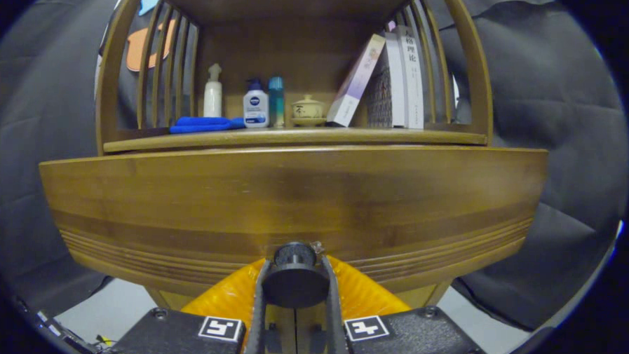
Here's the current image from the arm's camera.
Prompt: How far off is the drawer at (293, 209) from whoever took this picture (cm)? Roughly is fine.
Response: Approx. 14 cm.

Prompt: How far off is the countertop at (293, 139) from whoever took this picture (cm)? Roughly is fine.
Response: Approx. 22 cm.

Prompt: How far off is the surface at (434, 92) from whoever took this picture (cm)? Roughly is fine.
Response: Approx. 36 cm.

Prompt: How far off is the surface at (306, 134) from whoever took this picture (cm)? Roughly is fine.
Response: Approx. 22 cm.

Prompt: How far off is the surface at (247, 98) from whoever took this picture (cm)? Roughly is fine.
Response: Approx. 49 cm.

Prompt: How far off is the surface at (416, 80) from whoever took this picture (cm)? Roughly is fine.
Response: Approx. 38 cm.

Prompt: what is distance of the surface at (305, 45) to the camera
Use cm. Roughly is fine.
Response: Approx. 50 cm.

